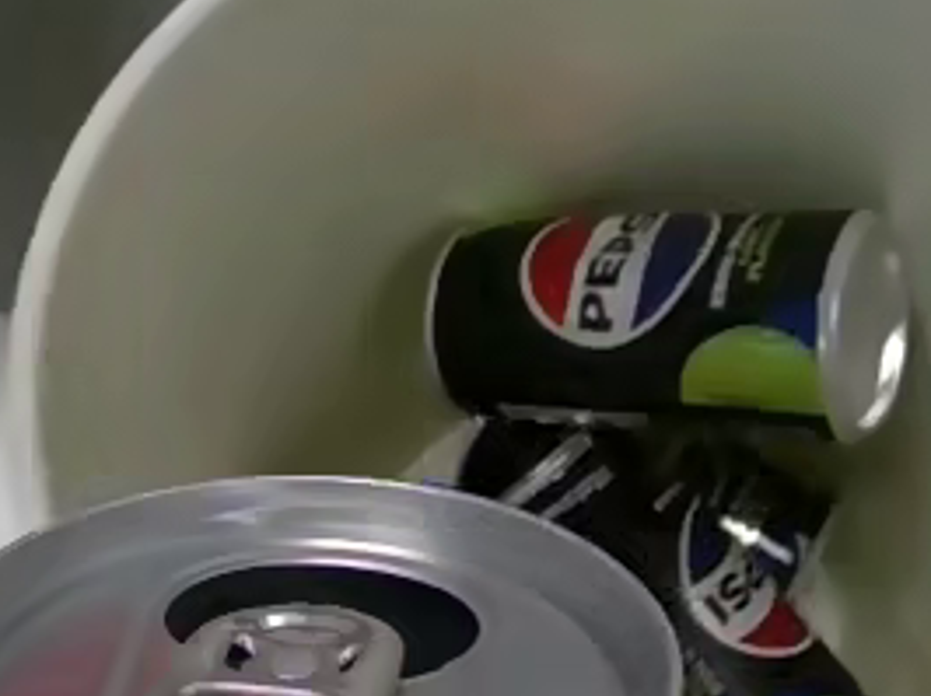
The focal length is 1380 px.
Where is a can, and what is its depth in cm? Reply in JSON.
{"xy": [827, 323], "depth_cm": 29.0}
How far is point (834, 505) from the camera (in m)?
0.389
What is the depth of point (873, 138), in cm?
29.3
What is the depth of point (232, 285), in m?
0.321
